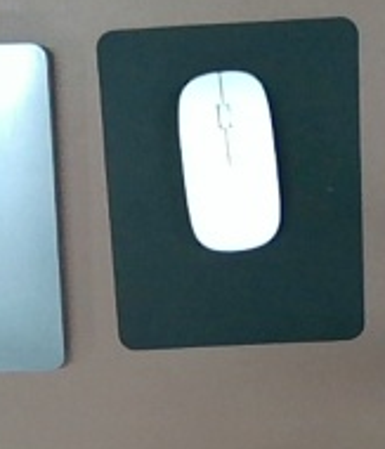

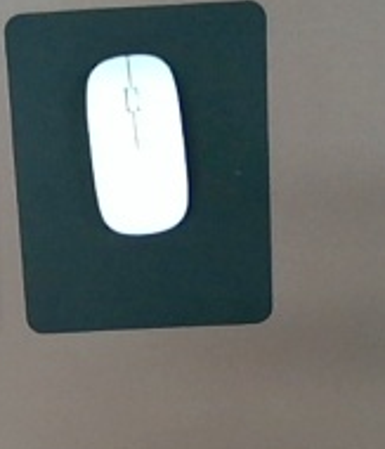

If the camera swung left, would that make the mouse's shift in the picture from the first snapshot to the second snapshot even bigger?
no

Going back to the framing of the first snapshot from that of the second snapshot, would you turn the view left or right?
left

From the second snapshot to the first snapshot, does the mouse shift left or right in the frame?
right

